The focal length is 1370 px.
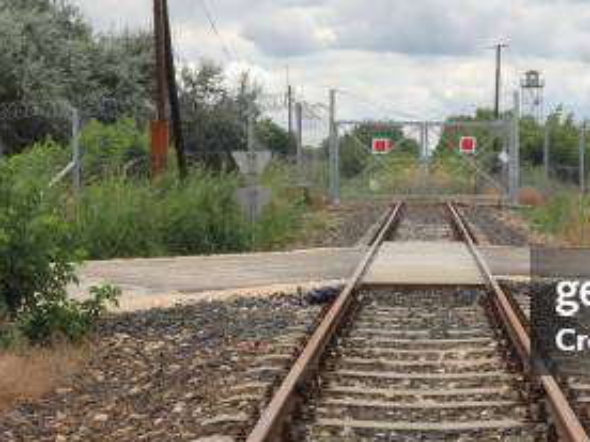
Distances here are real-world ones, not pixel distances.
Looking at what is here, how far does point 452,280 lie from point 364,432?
338 inches

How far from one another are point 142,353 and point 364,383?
2.65m

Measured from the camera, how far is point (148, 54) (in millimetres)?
55395

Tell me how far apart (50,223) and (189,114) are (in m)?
38.9

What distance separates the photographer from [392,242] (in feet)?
81.7

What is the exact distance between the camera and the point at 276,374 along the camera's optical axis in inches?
396

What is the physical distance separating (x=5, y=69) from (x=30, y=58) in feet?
6.55

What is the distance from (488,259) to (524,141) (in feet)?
138

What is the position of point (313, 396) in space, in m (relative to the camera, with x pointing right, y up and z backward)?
(0.13, -1.19, -9.38)

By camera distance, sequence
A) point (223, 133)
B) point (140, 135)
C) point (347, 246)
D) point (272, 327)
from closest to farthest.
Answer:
point (272, 327), point (347, 246), point (140, 135), point (223, 133)

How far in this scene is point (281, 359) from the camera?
34.9 feet

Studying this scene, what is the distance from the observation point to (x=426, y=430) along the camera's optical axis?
8.35m

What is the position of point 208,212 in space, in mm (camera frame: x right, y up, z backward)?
(-1530, 154, -24662)

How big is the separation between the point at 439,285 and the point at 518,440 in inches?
329

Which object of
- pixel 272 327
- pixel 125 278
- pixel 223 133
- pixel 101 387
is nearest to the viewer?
pixel 101 387

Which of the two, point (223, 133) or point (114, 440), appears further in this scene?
point (223, 133)

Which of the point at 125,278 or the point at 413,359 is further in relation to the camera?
the point at 125,278

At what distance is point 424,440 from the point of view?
816cm

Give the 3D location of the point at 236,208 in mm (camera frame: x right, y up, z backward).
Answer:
(-1077, 238, -25547)

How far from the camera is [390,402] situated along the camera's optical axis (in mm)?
9168

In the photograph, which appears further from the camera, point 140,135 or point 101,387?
point 140,135

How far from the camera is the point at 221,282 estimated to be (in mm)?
17780

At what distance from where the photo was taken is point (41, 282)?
12.6 metres
